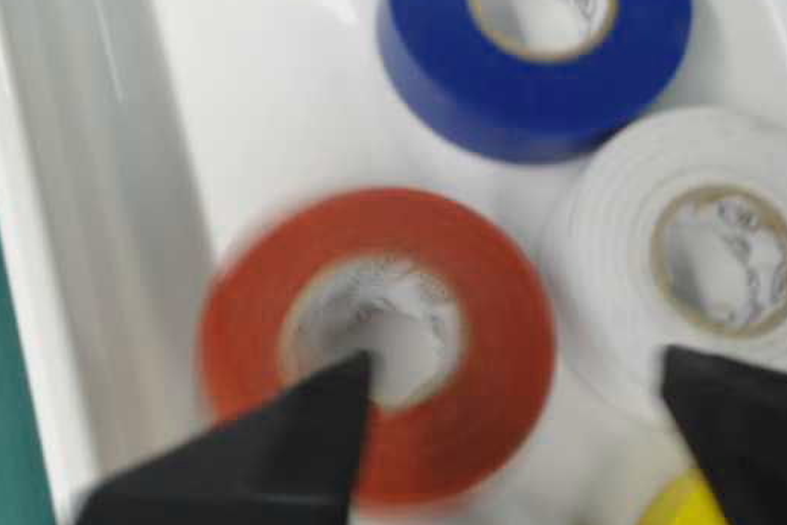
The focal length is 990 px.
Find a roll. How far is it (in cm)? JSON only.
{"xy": [522, 57], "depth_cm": 22.6}
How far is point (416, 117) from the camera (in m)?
0.244
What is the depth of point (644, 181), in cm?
22.4
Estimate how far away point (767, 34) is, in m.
0.258
